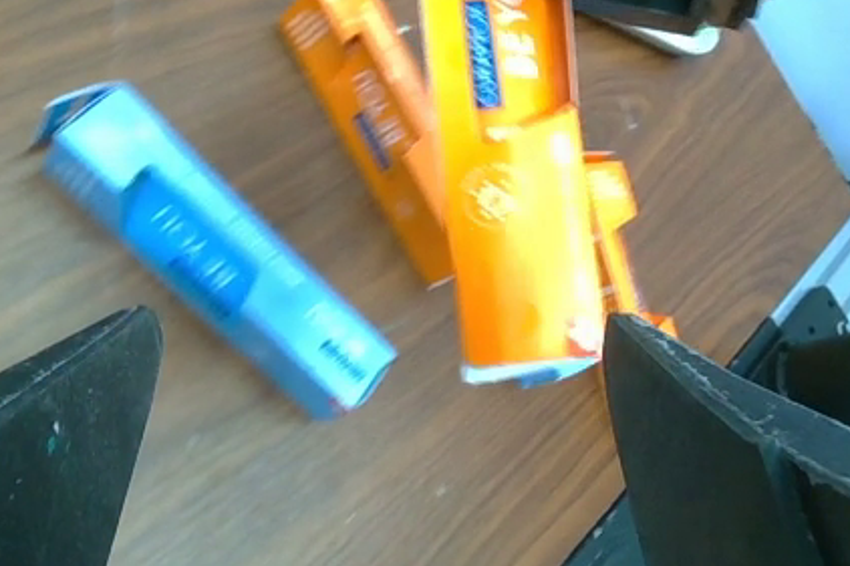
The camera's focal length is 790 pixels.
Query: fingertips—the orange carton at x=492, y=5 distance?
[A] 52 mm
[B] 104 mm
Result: [B]
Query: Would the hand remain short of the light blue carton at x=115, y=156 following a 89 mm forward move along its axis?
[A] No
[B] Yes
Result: [B]
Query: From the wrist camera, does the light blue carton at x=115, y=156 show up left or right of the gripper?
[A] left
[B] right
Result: [A]
